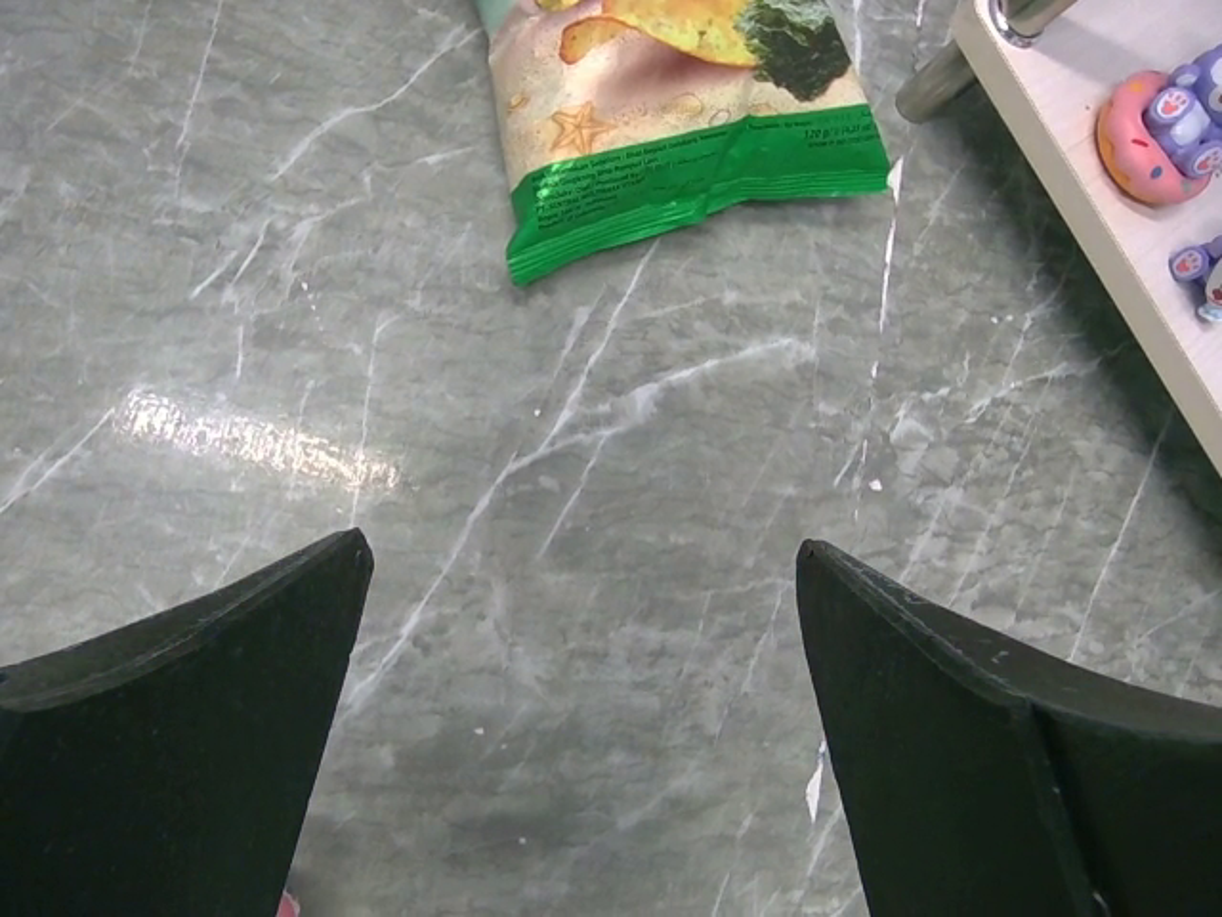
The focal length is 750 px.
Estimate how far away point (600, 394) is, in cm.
31.7
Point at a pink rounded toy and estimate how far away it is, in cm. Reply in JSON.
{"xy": [1138, 167], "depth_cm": 32.4}
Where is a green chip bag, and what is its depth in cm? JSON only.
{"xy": [652, 115], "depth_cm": 27.6}
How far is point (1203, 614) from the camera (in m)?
0.406
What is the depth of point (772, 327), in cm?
34.8
